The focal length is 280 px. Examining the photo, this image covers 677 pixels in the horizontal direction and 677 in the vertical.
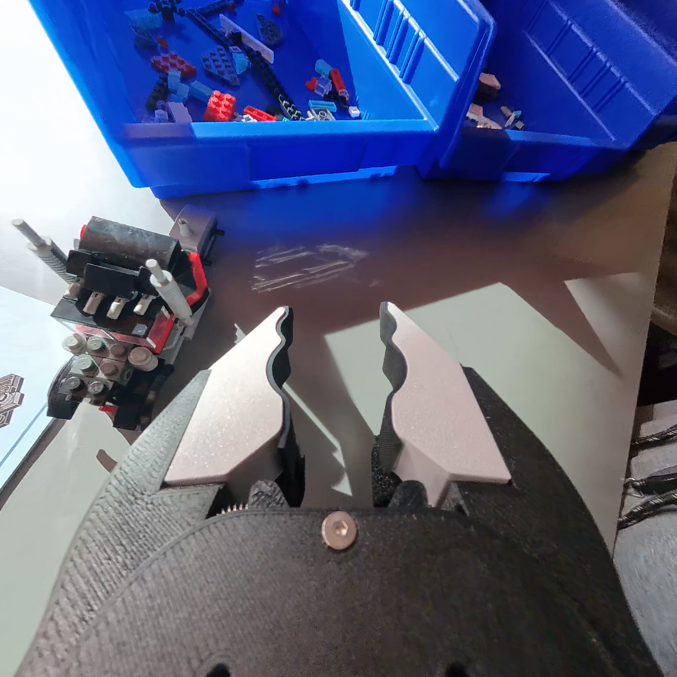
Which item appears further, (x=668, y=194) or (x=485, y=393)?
(x=668, y=194)

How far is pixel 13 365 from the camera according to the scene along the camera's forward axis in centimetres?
13.1

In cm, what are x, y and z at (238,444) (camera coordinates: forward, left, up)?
(6.9, 2.5, -2.6)

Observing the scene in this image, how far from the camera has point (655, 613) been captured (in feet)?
0.461

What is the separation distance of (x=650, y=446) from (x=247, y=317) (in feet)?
0.925

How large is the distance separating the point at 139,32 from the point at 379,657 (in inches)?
14.99

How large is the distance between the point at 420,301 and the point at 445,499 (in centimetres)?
15.9

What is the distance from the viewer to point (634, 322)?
10.07 inches

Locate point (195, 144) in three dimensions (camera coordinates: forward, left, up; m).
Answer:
(0.147, 0.074, 0.101)

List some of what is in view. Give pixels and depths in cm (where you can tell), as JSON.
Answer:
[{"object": "instruction sheet", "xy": [18, 366], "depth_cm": 13.1}, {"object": "clear plastic wrapper", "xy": [307, 265]}]

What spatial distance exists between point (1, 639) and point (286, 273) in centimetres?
19.3

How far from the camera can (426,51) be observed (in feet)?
0.638

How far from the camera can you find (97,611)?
0.044 metres

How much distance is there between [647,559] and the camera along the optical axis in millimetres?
155

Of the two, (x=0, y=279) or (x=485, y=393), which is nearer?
(x=485, y=393)

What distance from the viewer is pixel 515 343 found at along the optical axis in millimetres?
212

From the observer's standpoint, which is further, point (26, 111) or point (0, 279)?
point (26, 111)

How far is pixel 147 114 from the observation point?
0.207 meters
